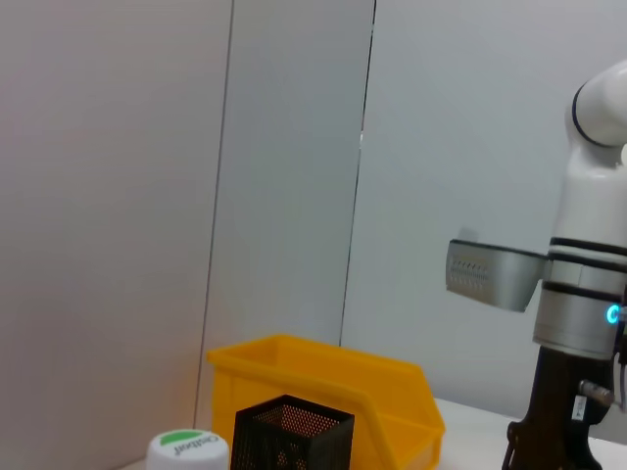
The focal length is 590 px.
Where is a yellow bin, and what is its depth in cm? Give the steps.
Pixel: (399, 425)
Edge pixels: (214, 381), (444, 427)
Span in the image = √((444 − 214)² + (427 − 381)²) = 235 px
Physical span ≈ 24.6 cm
Distance = focal length × physical span ÷ span in the image = 590 × 24.6 ÷ 235 = 61.8 cm
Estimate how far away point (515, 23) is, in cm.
95.0
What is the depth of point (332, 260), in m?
0.999
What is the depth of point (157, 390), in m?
0.631
